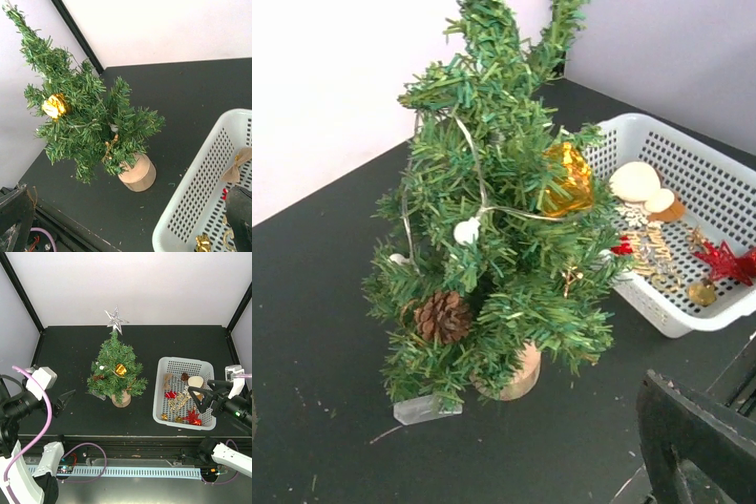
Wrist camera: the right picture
lens-to-small white bead at (x=466, y=230) distance	25.6cm
the pine cone at (x=441, y=316) forward offset from the jaw tips along the gripper's pointing direction	18.5cm
gripper lateral delta to the pine cone at (x=441, y=316)	left by 0.6cm
